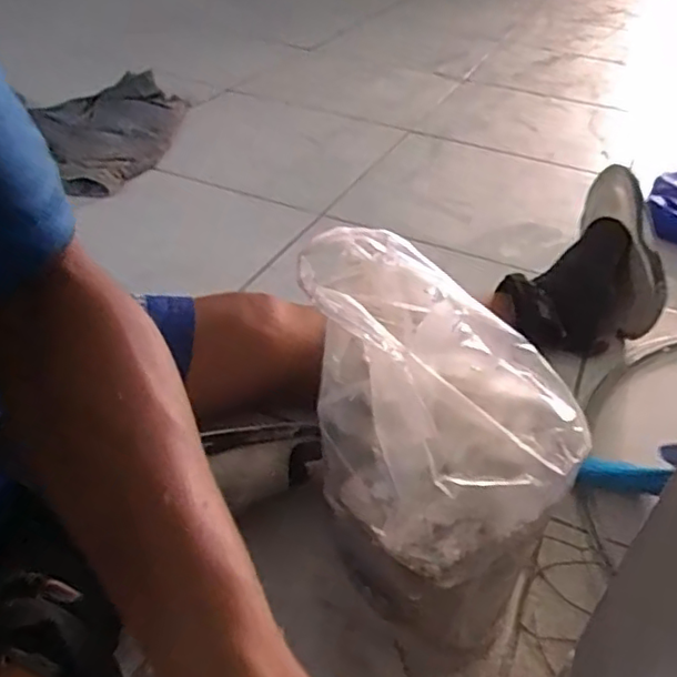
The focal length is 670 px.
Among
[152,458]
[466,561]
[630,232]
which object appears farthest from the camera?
[630,232]

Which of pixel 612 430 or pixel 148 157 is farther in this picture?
pixel 148 157

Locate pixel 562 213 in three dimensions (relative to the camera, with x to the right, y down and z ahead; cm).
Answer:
(35.5, -19.8, 106.0)

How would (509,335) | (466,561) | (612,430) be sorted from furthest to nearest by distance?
(612,430) > (509,335) > (466,561)

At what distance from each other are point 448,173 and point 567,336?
0.550 m

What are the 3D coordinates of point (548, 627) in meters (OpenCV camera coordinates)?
(0.156, 0.214, 0.495)

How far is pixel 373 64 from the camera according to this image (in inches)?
65.87

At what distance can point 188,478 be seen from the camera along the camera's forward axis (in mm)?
259

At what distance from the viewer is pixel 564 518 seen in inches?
22.48

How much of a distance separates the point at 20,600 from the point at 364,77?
1.403 meters

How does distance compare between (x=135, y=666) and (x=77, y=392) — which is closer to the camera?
(x=77, y=392)

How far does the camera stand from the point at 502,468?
453mm

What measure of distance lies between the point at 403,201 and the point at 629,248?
0.379m

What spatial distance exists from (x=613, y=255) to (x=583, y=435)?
36.8 centimetres

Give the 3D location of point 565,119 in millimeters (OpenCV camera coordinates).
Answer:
(501, -484, 1477)

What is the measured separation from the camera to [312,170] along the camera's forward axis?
44.42 inches

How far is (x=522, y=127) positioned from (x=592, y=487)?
95.7cm

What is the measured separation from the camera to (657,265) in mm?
770

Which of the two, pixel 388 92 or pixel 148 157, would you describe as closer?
pixel 148 157

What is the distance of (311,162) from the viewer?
3.781 ft

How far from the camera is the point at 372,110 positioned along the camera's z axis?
140.5 cm

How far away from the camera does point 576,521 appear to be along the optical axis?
0.571 m

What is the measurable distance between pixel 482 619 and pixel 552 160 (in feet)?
3.228
